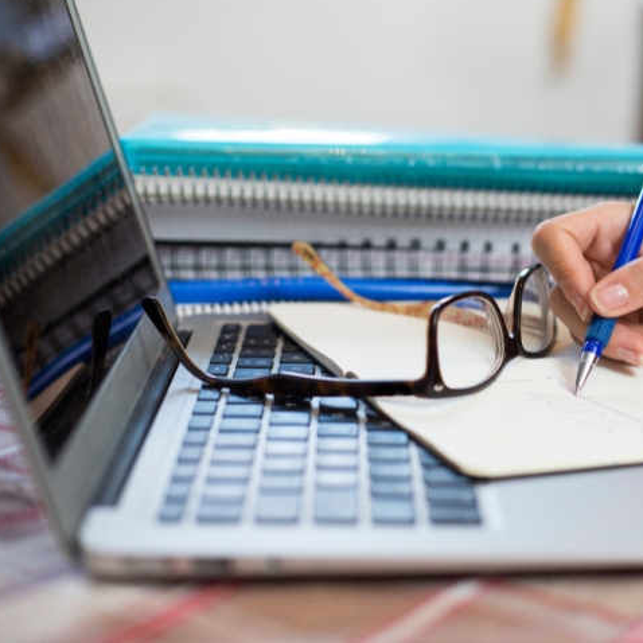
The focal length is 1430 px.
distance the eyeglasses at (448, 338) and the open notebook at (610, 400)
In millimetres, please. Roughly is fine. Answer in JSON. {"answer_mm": 90}
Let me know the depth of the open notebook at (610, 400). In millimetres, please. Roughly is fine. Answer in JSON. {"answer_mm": 527}
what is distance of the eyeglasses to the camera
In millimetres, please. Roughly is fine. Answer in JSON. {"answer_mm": 589}
